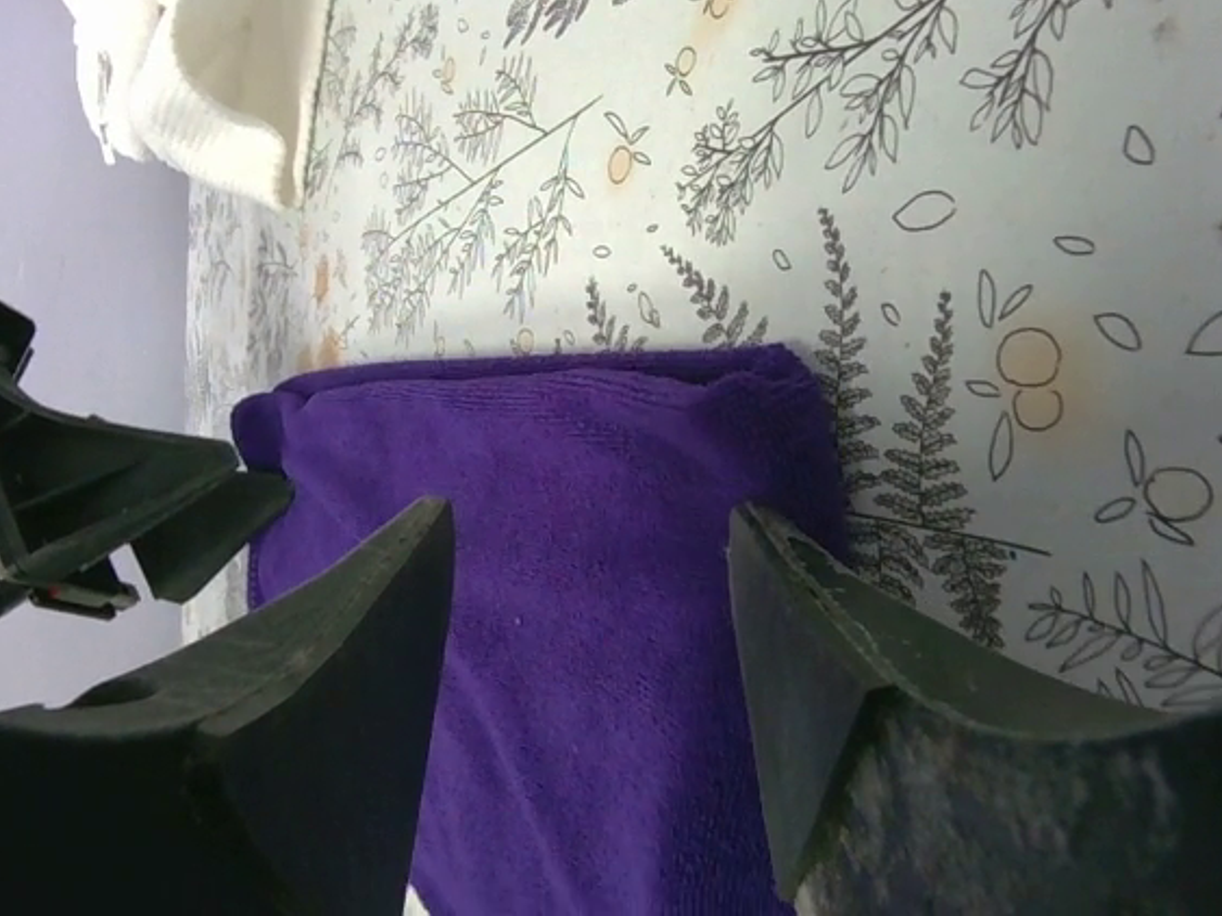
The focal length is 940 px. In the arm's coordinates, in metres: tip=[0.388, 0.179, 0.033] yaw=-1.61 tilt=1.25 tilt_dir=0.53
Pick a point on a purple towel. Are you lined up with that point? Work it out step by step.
Purple towel: at (595, 454)
Spot straight below the gripper: (744, 508)
Error right in the picture: about -0.036 m
Error up in the picture: about 0.009 m
Picture right, in the arm's axes = (cos(yaw), sin(yaw)) = (cos(-1.61), sin(-1.61)) = (-0.039, -0.999)
Picture up, in the arm's axes = (-sin(yaw), cos(yaw)) = (0.999, -0.039)
Move = error right * picture right + error up * picture up = -0.036 * (-0.039, -0.999) + 0.009 * (0.999, -0.039) = (0.010, 0.036) m
New position = tip + move = (0.388, 0.179) + (0.010, 0.036) = (0.398, 0.215) m
Length of the move = sqrt(0.010^2 + 0.036^2) = 0.037 m
Lined up (within 0.02 m)? 0.037 >= 0.02, so no
